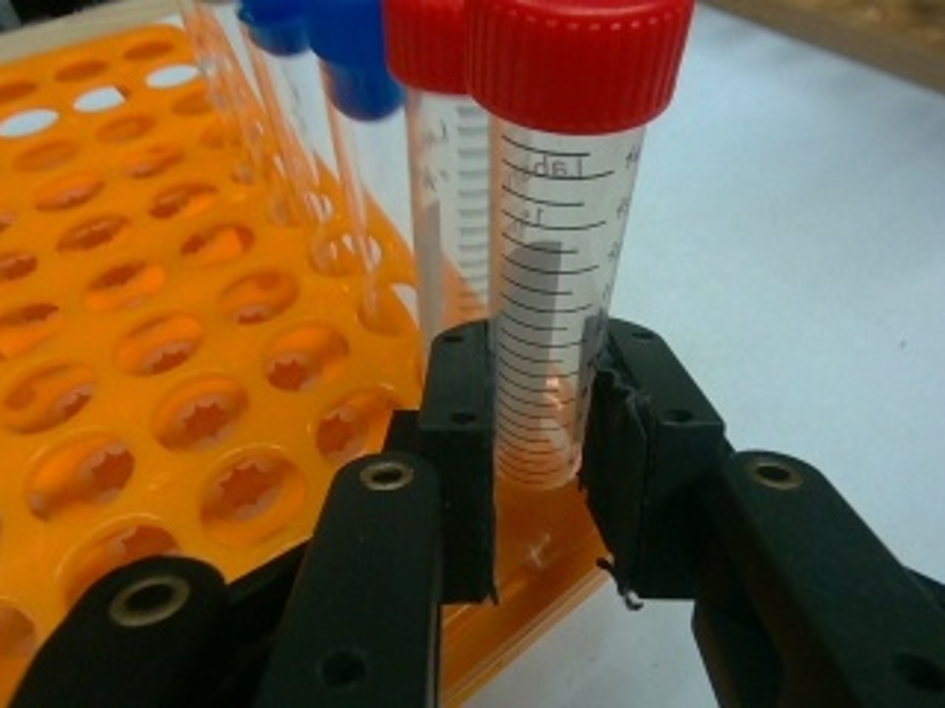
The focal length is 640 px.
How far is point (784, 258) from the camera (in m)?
0.218
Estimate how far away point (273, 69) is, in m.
0.112
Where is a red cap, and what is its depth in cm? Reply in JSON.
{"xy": [574, 60], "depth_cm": 5.5}
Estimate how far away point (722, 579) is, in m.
0.073
